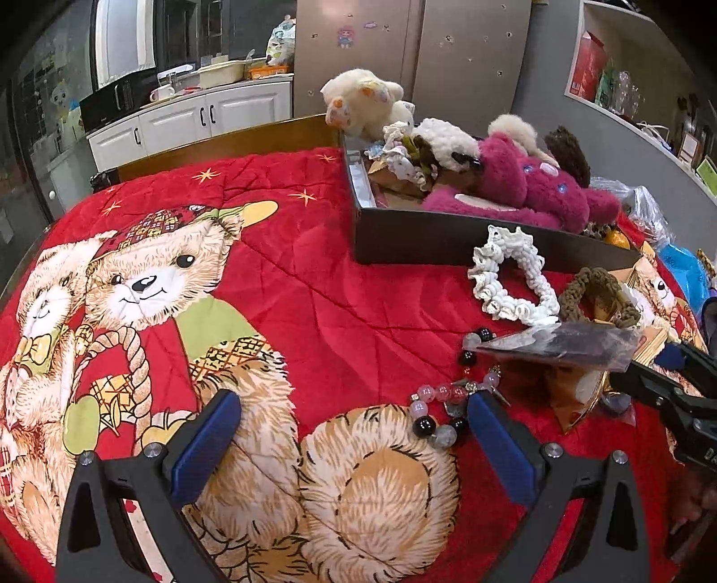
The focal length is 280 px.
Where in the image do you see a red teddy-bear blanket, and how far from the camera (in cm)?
[291,287], 15.1 cm

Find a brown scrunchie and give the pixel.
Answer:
[598,292]

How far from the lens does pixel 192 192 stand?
0.21 metres

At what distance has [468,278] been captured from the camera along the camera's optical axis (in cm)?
15.7

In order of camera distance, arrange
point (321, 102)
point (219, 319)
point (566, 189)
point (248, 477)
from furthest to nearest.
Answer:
point (321, 102)
point (566, 189)
point (219, 319)
point (248, 477)

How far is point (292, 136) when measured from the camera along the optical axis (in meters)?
0.38

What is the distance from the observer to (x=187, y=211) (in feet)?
0.64

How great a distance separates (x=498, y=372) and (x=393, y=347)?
0.06 m

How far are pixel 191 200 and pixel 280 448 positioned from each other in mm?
223

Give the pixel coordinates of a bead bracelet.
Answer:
[442,404]

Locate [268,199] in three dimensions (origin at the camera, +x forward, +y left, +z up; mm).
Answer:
(209, 70, 91)

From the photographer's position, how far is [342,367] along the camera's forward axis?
0.12 meters

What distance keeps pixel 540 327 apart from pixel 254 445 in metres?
0.15

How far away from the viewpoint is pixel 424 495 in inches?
3.51

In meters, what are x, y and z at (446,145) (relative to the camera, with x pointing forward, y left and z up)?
(0.149, -0.061, 0.107)

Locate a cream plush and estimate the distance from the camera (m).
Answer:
[363, 101], 0.190 m

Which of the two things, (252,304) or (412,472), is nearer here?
(412,472)

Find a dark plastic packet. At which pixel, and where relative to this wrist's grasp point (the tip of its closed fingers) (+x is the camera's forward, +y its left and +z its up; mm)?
(569, 343), offset (-40, -93, 20)

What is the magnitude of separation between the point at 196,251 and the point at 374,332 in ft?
0.43

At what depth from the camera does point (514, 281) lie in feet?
0.53

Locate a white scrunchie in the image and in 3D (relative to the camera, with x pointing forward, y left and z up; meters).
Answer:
(511,278), at (0.162, -0.106, 0.021)

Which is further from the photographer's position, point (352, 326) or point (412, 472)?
point (352, 326)

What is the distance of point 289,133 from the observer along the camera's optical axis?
0.38 meters
